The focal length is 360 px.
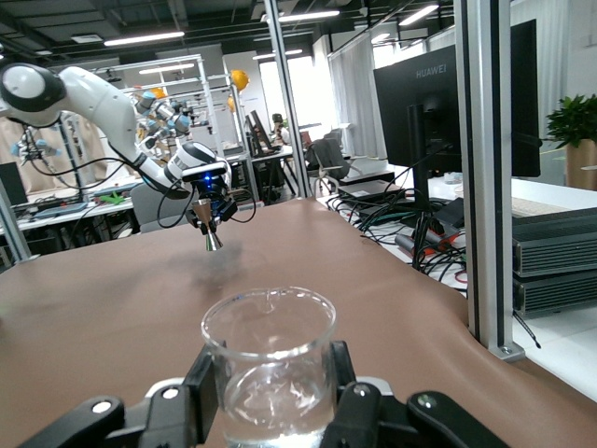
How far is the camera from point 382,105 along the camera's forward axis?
1.174 meters

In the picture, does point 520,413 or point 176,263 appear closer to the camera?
point 520,413

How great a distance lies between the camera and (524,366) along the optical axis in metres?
0.439

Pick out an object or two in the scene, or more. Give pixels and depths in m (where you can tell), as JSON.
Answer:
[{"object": "distant metal cup", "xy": [213, 236], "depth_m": 0.929}, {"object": "glass cup", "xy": [269, 358]}]

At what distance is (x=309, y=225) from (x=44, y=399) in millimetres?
807

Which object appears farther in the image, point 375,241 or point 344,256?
point 375,241

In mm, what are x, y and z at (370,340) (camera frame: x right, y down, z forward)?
(106, 173, 545)

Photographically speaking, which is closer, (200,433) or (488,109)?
(200,433)

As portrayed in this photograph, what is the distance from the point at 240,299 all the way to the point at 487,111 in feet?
1.154

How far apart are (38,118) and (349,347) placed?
85.4 centimetres

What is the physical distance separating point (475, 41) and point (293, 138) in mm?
1178

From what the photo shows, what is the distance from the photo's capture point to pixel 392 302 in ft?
2.087

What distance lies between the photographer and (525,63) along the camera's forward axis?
72.6 centimetres

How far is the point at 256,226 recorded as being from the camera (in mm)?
1285

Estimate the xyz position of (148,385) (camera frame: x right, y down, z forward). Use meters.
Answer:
(-0.227, 0.238, 0.534)

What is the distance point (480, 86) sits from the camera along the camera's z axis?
375 millimetres

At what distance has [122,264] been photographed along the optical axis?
113.0 centimetres

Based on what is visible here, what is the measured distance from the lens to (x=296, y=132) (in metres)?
1.505
